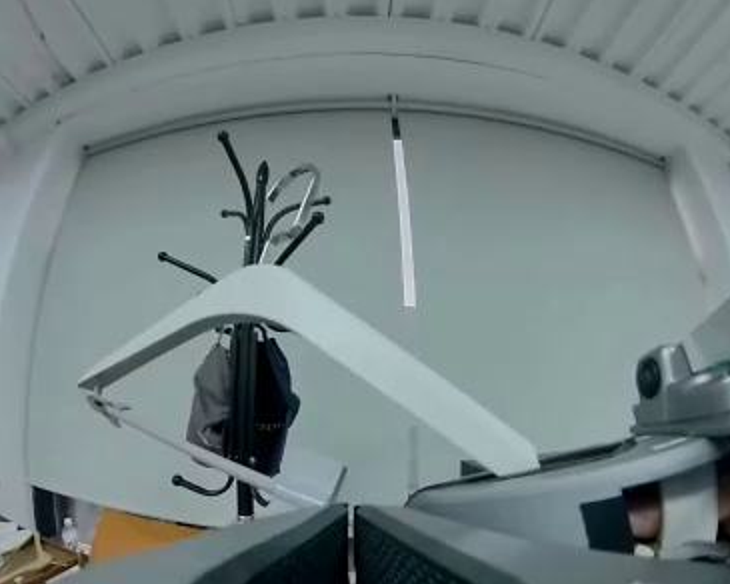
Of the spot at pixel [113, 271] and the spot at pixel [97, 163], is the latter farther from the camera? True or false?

true

